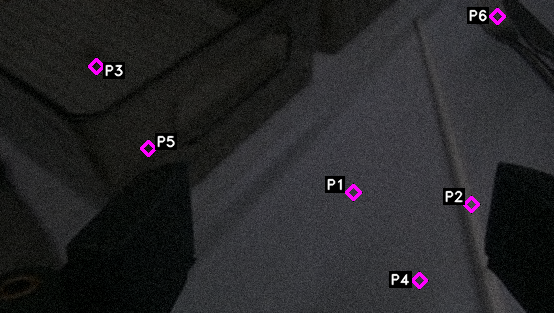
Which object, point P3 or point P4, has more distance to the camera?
point P3
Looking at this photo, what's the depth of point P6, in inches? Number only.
12.7
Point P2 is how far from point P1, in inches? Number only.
2.4
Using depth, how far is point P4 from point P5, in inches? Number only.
5.2
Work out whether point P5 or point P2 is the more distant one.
point P2
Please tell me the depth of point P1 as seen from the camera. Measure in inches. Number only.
8.8
